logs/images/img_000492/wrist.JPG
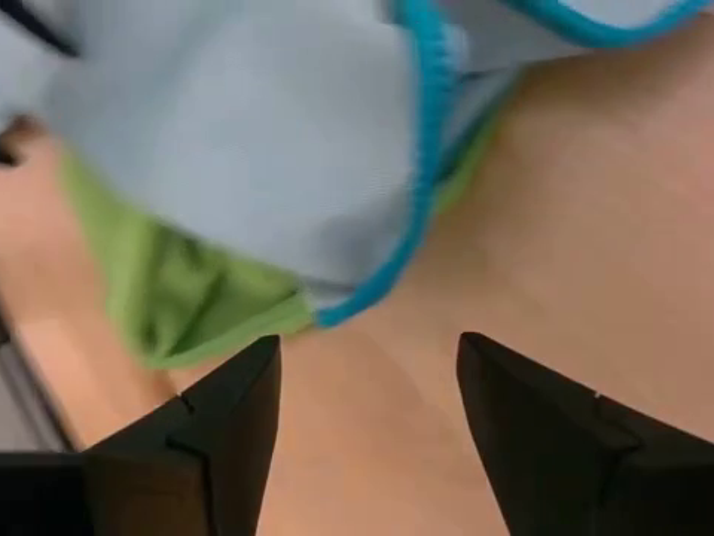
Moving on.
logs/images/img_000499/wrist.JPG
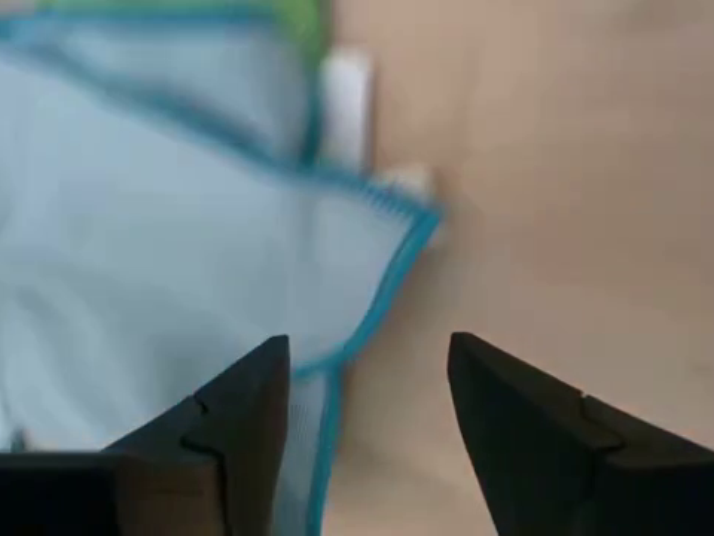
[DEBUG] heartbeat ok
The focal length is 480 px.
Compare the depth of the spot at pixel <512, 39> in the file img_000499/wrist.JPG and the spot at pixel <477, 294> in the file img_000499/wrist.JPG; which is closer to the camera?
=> the spot at pixel <512, 39> in the file img_000499/wrist.JPG
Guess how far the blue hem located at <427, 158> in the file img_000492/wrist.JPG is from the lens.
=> 4.7 inches
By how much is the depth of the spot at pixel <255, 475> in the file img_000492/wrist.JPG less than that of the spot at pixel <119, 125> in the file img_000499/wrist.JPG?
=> 3.7 inches
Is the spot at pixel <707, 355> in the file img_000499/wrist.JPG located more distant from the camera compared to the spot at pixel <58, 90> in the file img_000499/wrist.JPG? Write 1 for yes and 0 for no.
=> 0
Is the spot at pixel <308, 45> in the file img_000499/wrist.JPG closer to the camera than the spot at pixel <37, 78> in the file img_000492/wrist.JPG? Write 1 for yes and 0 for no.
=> 1
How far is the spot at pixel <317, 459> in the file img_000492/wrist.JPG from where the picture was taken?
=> 7.1 inches
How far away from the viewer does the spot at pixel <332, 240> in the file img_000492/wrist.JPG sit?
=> 5.1 inches
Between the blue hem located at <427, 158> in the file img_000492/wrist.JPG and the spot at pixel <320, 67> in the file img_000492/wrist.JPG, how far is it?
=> 1.5 inches
